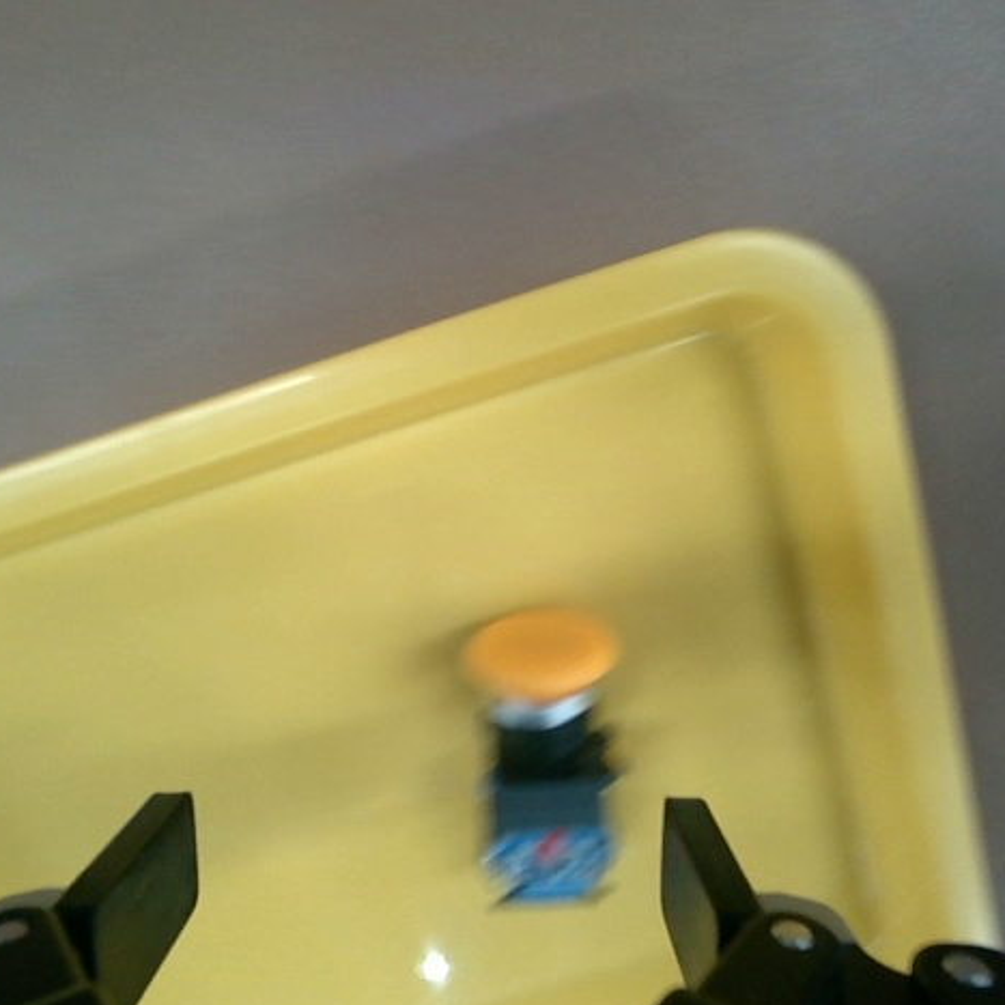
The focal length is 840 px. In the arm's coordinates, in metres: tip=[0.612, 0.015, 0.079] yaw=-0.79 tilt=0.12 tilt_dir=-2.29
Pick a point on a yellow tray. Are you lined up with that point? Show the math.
Yellow tray: at (218, 601)
Spot straight below the gripper: (451, 657)
Error right in the image ≈ -0.067 m
Error up in the image ≈ 0.018 m
Image right, in the arm's axes = (cos(yaw), sin(yaw)) = (cos(-0.79), sin(-0.79)) = (0.704, -0.710)
Image up, in the arm's axes = (-sin(yaw), cos(yaw)) = (0.710, 0.704)
Move = error right × image right + error up × image up = -0.067 × (0.704, -0.710) + 0.018 × (0.710, 0.704) = (-0.034, 0.060) m
Target = tip + move = (0.612, 0.015) + (-0.034, 0.060) = (0.578, 0.075) m
Distance to move = √((-0.034)² + 0.060²) = 0.069 m
Lined up (within 0.02 m)? 0.069 ≥ 0.02, so no
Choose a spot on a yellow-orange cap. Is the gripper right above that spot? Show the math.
Yellow-orange cap: at (539, 655)
Spot straight below the gripper: (451, 657)
Error right in the image ≈ 0.024 m
Error up in the image ≈ 0.010 m
Image right, in the arm's axes = (cos(yaw), sin(yaw)) = (cos(-0.79), sin(-0.79)) = (0.704, -0.710)
Image up, in the arm's axes = (-sin(yaw), cos(yaw)) = (0.710, 0.704)
Move = error right × image right + error up × image up = 0.024 × (0.704, -0.710) + 0.010 × (0.710, 0.704) = (0.024, -0.010) m
Target = tip + move = (0.612, 0.015) + (0.024, -0.010) = (0.636, 0.005) m
Distance to move = √(0.024² + (-0.010)²) = 0.026 m
Lined up (within 0.02 m)? 0.026 ≥ 0.02, so no
